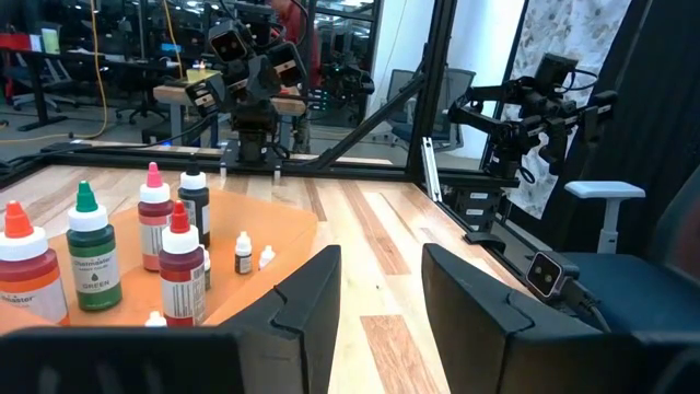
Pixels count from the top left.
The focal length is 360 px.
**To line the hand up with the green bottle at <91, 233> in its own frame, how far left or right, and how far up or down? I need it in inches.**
Left: 9.3 in, down: 2.9 in.

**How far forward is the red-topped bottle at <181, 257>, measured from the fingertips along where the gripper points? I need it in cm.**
15.3 cm.

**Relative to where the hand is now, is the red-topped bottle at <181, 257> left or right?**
Left.

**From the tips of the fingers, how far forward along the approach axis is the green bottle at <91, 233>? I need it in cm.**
17.6 cm.

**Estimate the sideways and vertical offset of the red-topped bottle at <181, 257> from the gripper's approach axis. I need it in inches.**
Left: 5.8 in, down: 3.3 in.

